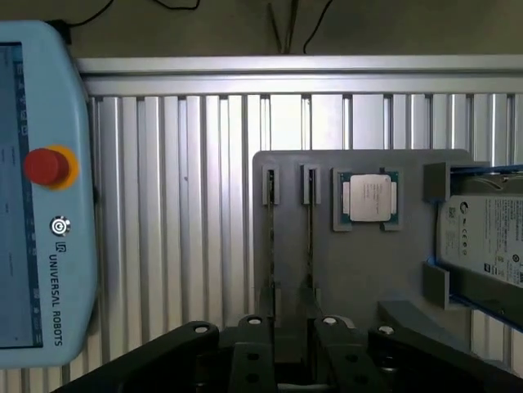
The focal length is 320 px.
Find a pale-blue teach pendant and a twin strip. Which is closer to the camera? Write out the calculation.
Pale-blue teach pendant: pixel (41, 189), depth ≈ 26.9 cm
Twin strip: pixel (270, 238), depth ≈ 30.3 cm
Comparison: 26.9 < 30.3
Answer: pale-blue teach pendant
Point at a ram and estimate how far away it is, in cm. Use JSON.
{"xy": [309, 238], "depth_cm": 30.3}
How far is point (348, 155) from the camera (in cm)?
30.4
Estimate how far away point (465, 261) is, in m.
0.258
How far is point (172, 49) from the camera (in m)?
1.135
